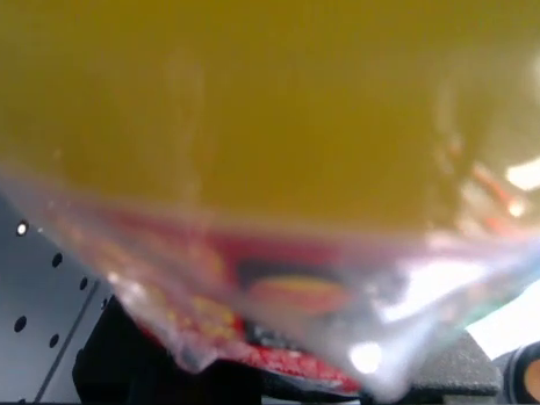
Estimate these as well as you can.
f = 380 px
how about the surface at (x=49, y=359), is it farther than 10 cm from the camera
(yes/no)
Yes

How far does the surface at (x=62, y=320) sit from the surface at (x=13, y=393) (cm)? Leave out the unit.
2.9

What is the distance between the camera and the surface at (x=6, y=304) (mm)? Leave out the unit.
121

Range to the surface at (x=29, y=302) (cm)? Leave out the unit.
13.0

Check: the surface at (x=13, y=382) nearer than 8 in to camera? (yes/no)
Yes

